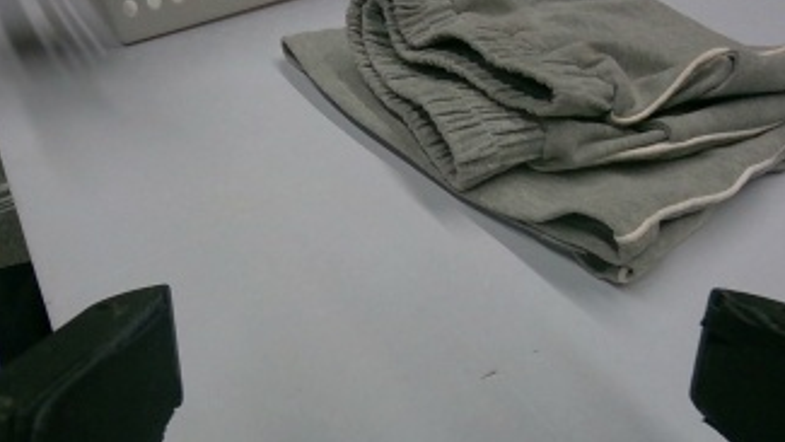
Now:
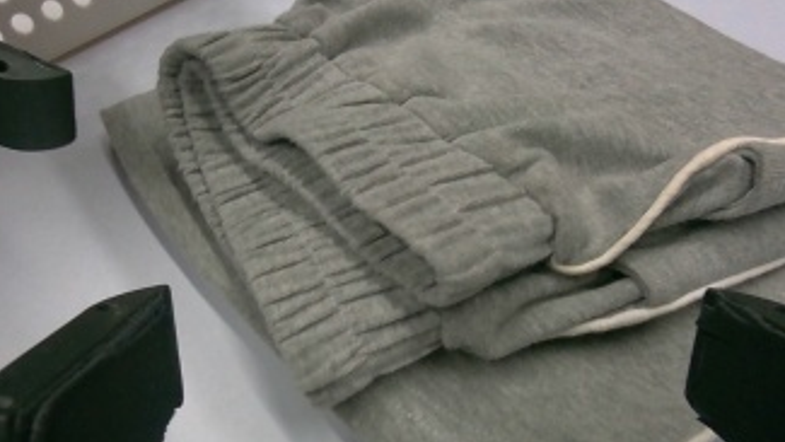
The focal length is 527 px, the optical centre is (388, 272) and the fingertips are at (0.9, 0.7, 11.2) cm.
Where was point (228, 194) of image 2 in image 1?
[393, 75]
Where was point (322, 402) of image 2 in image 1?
[469, 173]
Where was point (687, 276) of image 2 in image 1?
[693, 126]
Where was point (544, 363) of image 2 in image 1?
[603, 179]
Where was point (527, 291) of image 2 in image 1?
[596, 128]
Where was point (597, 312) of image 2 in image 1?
[640, 143]
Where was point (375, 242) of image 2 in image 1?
[504, 91]
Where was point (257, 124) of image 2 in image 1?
[416, 37]
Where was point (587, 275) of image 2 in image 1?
[631, 126]
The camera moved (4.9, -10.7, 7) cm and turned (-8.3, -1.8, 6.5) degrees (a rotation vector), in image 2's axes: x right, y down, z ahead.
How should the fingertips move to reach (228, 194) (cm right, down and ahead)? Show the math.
Same point in image 1: (393, 75)
Lens distortion: small
Without the rotation = (393, 75) rotated by (8.3, 1.8, -6.5) degrees = (382, -18)
Shift in y = -18 - 194 = -212 px
Pixels from centre = -18 - 272 = -290 px
Depth = (focal length · move down - pixels from centre · move ahead) / shift = (527 · (-10.7) - (-290) · 7) / (-212) = (-5638.9 - (-2030)) / (-212) = -3608.9 / (-212) = 17.0 cm
Right of the camera = (x - centre x) · depth / focal length = (228 - 388) · 17.0 / 527 = -5.2 cm
Down from the camera = (y - centre y) · depth / focal length = (194 - 272) · 17.0 / 527 = -2.5 cm
Offset = (right, down, depth) - fingertips = (-5.2, -2.5, 17.0) - (0.9, 0.7, 11.2) = (-6.1, -3.2, 5.8) cm
Would the fingertips close on that exact spot? no
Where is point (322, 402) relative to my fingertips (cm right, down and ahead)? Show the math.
Same point in image 1: (469, 173)
Lens distortion: small
Without the rotation = (469, 173) rotated by (8.3, 1.8, -6.5) degrees = (473, 81)
Shift in y = 81 - 402 = -321 px
Pixels from centre = 81 - 272 = -191 px
Depth = (focal length · move down - pixels from centre · move ahead) / shift = (527 · (-10.7) - (-191) · 7) / (-321) = (-5638.9 - (-1337)) / (-321) = -4301.9 / (-321) = 13.4 cm
Right of the camera = (x - centre x) · depth / focal length = (322 - 388) · 13.4 / 527 = -1.7 cm
Down from the camera = (y - centre y) · depth / focal length = (402 - 272) · 13.4 / 527 = 3.3 cm
Offset = (right, down, depth) - fingertips = (-1.7, 3.3, 13.4) - (0.9, 0.7, 11.2) = (-2.6, 2.6, 2.2) cm
Would the fingertips close on that exact spot? no
